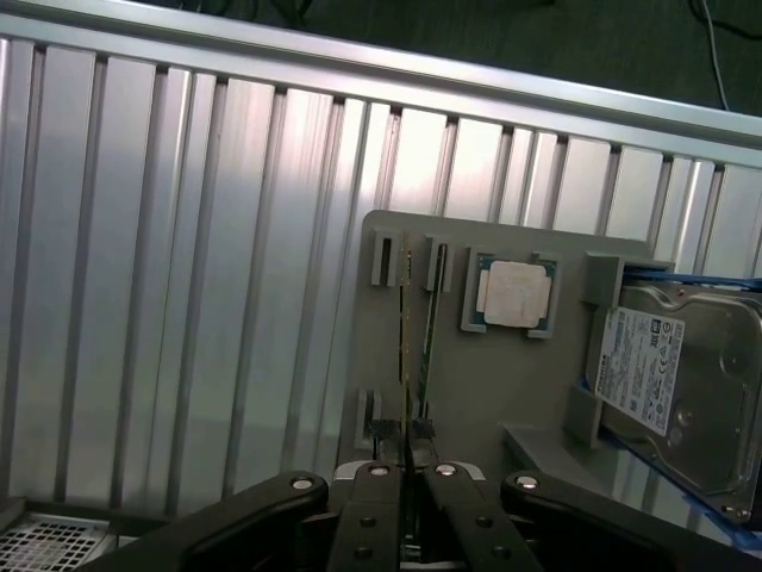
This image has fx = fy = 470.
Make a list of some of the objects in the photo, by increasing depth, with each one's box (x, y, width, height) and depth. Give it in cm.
- silver hard drive: [587, 281, 175, 242], 21.4 cm
- gray plastic holder: [425, 235, 30, 58], 30.4 cm
- white perforated tray: [0, 514, 114, 58], 30.5 cm
- gray plastic holder: [370, 229, 31, 58], 30.7 cm
- gray plastic holder: [582, 251, 91, 56], 30.8 cm
- gray plastic holder: [563, 386, 41, 63], 31.5 cm
- gray plastic holder: [354, 388, 28, 62], 32.4 cm

